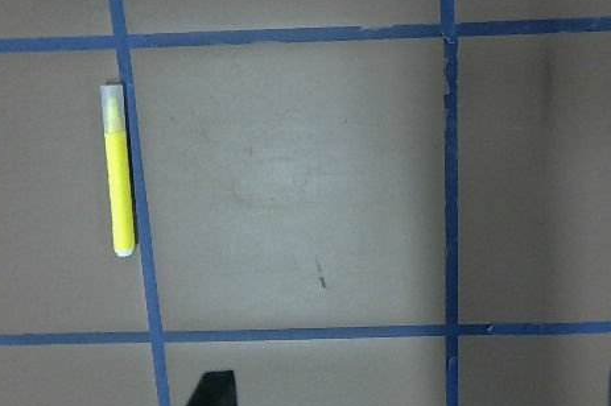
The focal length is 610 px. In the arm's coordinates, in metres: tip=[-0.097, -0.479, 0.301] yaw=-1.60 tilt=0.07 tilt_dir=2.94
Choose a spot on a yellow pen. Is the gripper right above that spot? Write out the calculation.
Yellow pen: pixel (111, 92)
Going straight down, the gripper lands at: (395, 162)
Gap right in the image: about -0.209 m
Gap up in the image: about 0.059 m
Image right, in the arm's axes = (cos(yaw), sin(yaw)) = (cos(-1.60), sin(-1.60)) = (-0.029, -1.000)
Image up, in the arm's axes = (-sin(yaw), cos(yaw)) = (1.000, -0.029)
Move = gap right * image right + gap up * image up = -0.209 * (-0.029, -1.000) + 0.059 * (1.000, -0.029) = (0.065, 0.207) m
New position = tip + move = (-0.097, -0.479) + (0.065, 0.207) = (-0.032, -0.272) m
Length of the move = sqrt(0.065^2 + 0.207^2) = 0.217 m
Lined up (within 0.02 m)? 0.217 >= 0.02, so no
